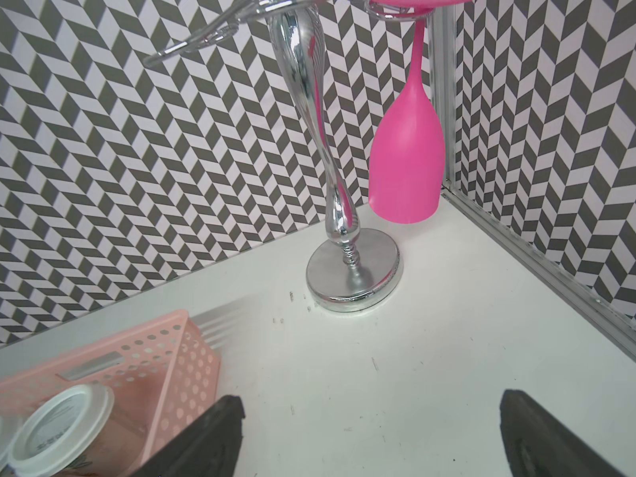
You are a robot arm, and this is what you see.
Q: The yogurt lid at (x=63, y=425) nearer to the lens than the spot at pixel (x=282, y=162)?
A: Yes
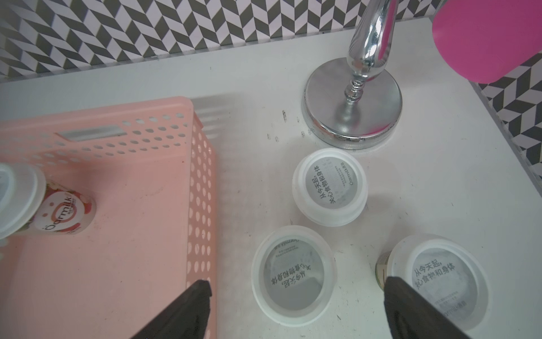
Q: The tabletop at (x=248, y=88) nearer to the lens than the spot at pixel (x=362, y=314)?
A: No
